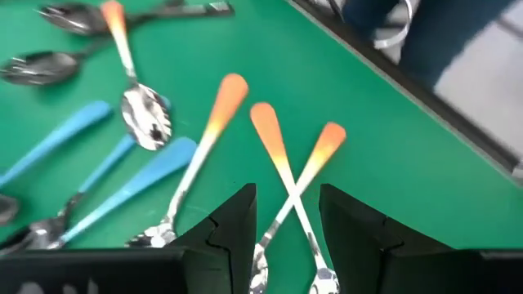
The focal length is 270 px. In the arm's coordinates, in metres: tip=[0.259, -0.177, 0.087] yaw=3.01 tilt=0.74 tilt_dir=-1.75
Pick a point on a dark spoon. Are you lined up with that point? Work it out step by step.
Dark spoon: pixel (77, 17)
Where the gripper would land if lowered vertically: (273, 222)
Offset right in the picture ≈ -0.173 m
Offset up in the picture ≈ 0.174 m
Picture right, in the arm's axes = (cos(yaw), sin(yaw)) = (cos(3.01), sin(3.01)) = (-0.991, 0.131)
Picture up, in the arm's axes = (-sin(yaw), cos(yaw)) = (-0.131, -0.991)
Move = offset right × picture right + offset up × picture up = -0.173 × (-0.991, 0.131) + 0.174 × (-0.131, -0.991) = (0.149, -0.195) m
New position = tip + move = (0.259, -0.177) + (0.149, -0.195) = (0.408, -0.372) m
Length of the move = √(0.149² + (-0.195)²) = 0.245 m
Lined up (within 0.02 m)? 0.245 ≥ 0.02, so no
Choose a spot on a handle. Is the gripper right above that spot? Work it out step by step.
Handle: pixel (173, 158)
Where the gripper would land if lowered vertically: (273, 222)
Offset right in the picture ≈ -0.076 m
Offset up in the picture ≈ 0.046 m
Picture right, in the arm's axes = (cos(yaw), sin(yaw)) = (cos(3.01), sin(3.01)) = (-0.991, 0.131)
Picture up, in the arm's axes = (-sin(yaw), cos(yaw)) = (-0.131, -0.991)
Move = offset right × picture right + offset up × picture up = -0.076 × (-0.991, 0.131) + 0.046 × (-0.131, -0.991) = (0.069, -0.056) m
New position = tip + move = (0.259, -0.177) + (0.069, -0.056) = (0.328, -0.233) m
Length of the move = √(0.069² + (-0.056)²) = 0.089 m
Lined up (within 0.02 m)? 0.089 ≥ 0.02, so no
